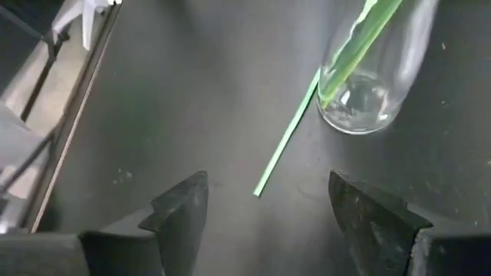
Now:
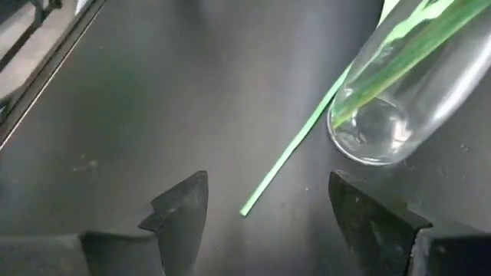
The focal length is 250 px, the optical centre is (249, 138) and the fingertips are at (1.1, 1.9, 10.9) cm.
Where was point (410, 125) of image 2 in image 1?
[391, 92]
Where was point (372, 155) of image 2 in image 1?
[363, 125]
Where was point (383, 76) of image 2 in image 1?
[353, 55]
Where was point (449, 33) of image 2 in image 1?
[389, 16]
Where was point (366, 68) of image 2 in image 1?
[342, 51]
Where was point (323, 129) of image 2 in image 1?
[315, 110]
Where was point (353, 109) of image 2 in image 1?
[335, 88]
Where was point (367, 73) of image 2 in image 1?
[342, 55]
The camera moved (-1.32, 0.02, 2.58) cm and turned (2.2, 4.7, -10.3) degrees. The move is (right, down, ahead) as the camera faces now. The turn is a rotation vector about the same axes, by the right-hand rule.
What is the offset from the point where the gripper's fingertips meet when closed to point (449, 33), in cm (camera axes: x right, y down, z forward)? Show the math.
Match in image 1: (389, 16)
Lens distortion: small
Without the rotation = (389, 16) rotated by (-2.2, -4.7, 10.3) degrees = (379, 56)
Parallax in x = 379 - 449 = -70 px
Pixels from centre = 379 - 249 = 130 px
Depth = (focal length × move right - pixels from centre × move ahead) / parallax = (250 × (-1.32) - 130 × 2.58) / (-70) = (-330 - 335.4) / (-70) = -665.4 / (-70) = 9.5 cm
Right of the camera = (x - centre x) × depth / focal length = (449 - 249) × 9.5 / 250 = 7.6 cm
Down from the camera = (y - centre y) × depth / focal length = (33 - 138) × 9.5 / 250 = -4.0 cm
Offset = (right, down, depth) - fingertips = (7.6, -4.0, 9.5) - (1.1, 1.9, 10.9) = (6.5, -5.9, -1.4) cm
Is that point where the fingertips would close? no
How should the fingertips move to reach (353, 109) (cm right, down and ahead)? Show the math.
Match in image 1: (335, 88)
Lens distortion: small
Without the rotation = (335, 88) rotated by (-2.2, -4.7, 10.3) degrees = (319, 113)
Parallax in x = 319 - 353 = -34 px
Pixels from centre = 319 - 249 = 70 px
Depth = (focal length × move right - pixels from centre × move ahead) / parallax = (250 × (-1.32) - 70 × 2.58) / (-34) = (-330 - 180.6) / (-34) = -510.6 / (-34) = 15.0 cm
Right of the camera = (x - centre x) × depth / focal length = (353 - 249) × 15.0 / 250 = 6.2 cm
Down from the camera = (y - centre y) × depth / focal length = (109 - 138) × 15.0 / 250 = -1.7 cm
Offset = (right, down, depth) - fingertips = (6.2, -1.7, 15.0) - (1.1, 1.9, 10.9) = (5.1, -3.6, 4.1) cm
Is that point where the fingertips would close? no
